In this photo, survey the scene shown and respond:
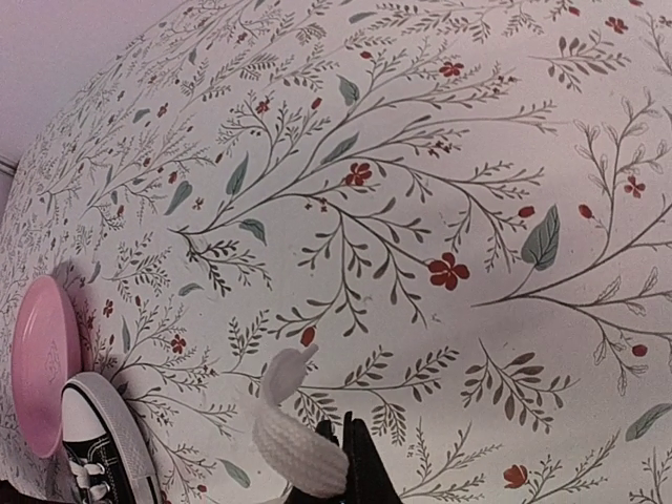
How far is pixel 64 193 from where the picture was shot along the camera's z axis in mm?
383

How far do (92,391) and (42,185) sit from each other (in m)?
0.441

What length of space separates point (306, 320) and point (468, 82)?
0.167 m

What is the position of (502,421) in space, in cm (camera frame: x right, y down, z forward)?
(7.4, 7.7, 13.6)

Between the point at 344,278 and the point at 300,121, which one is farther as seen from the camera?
the point at 300,121

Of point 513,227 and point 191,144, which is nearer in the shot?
point 513,227

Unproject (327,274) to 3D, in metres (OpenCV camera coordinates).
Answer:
(-0.006, 0.013, 0.192)

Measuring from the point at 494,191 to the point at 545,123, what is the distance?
0.170ft

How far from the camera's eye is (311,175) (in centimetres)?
21.4

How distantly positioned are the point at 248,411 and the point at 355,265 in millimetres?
105

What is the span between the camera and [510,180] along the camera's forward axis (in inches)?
6.45

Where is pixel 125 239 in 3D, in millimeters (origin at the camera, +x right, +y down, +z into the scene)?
(-189, -9, 281)

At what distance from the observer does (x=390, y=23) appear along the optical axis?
22.6 centimetres

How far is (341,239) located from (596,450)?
169 millimetres

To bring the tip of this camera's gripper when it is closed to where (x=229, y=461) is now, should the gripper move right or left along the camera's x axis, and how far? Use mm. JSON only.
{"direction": "left", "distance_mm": 67}

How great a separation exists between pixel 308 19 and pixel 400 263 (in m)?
0.230

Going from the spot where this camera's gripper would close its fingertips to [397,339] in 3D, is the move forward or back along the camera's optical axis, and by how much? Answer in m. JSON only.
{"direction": "forward", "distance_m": 0.074}

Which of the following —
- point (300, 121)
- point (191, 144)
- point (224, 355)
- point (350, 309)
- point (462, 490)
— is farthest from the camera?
point (191, 144)

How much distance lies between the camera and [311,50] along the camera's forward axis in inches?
9.81

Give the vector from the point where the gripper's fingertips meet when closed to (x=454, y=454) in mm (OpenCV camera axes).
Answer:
(52, 41, 47)

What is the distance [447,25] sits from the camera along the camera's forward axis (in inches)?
8.08

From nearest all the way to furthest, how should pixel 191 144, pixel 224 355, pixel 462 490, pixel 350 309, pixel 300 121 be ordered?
pixel 462 490 < pixel 350 309 < pixel 224 355 < pixel 300 121 < pixel 191 144

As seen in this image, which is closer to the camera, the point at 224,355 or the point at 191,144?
the point at 224,355

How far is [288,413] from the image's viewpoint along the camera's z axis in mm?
179

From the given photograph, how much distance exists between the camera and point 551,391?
13.1 centimetres

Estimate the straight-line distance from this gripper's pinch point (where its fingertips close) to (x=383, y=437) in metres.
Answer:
0.076

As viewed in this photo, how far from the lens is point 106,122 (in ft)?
1.247
